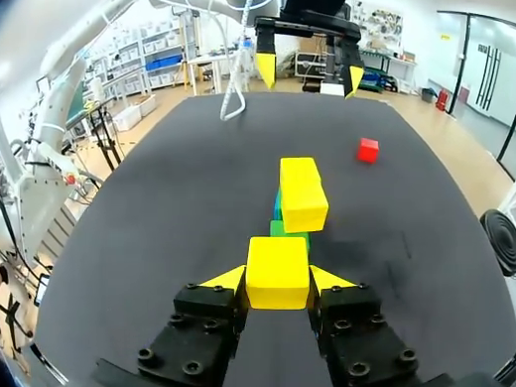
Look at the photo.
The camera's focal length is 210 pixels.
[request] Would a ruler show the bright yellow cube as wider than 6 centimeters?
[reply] No.
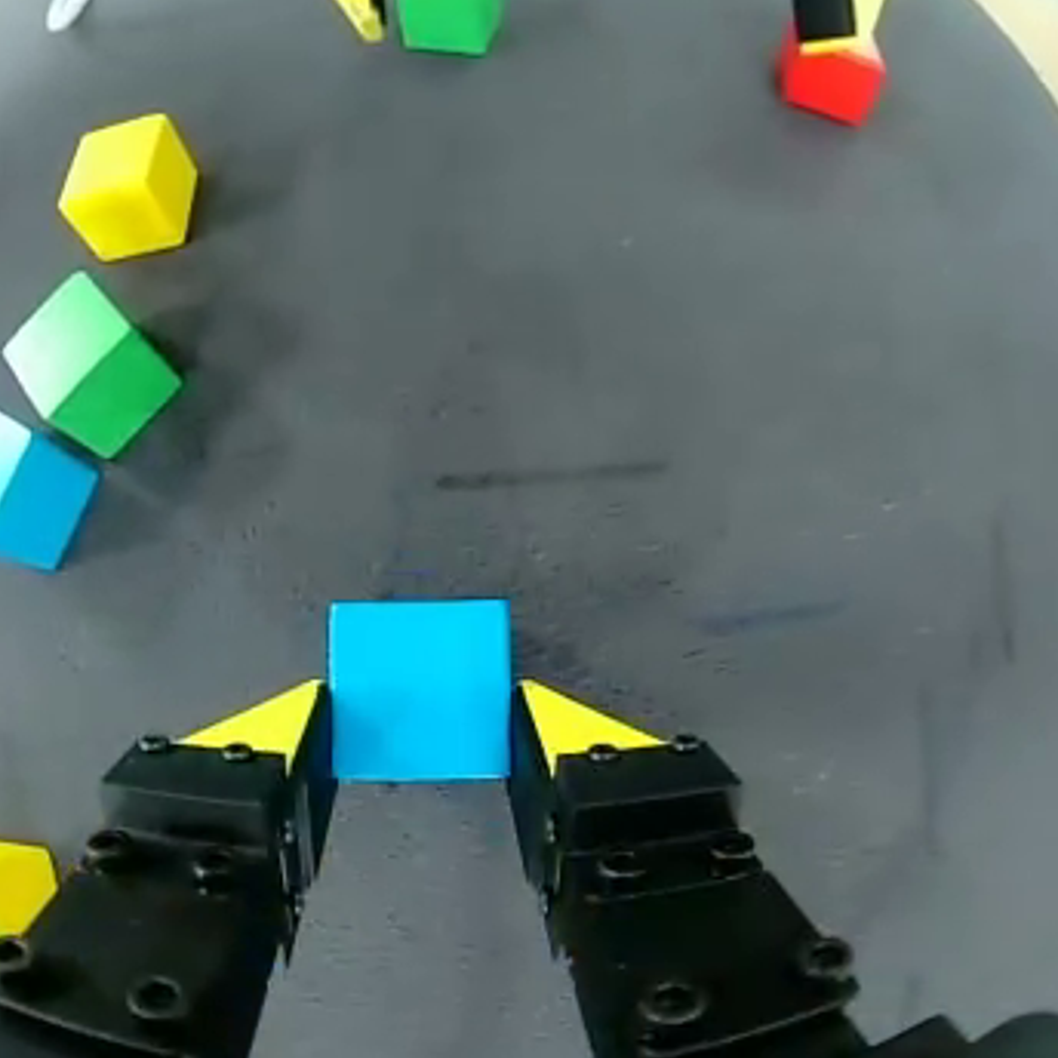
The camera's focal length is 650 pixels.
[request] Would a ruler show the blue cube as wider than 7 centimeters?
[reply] No.
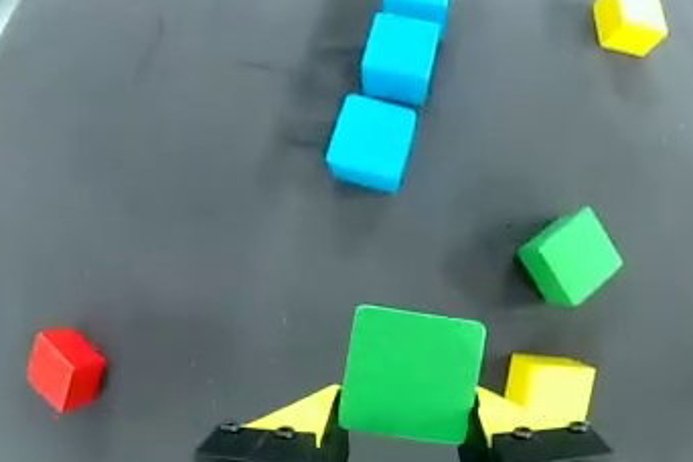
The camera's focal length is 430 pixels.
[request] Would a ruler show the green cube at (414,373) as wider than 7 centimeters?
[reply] No.
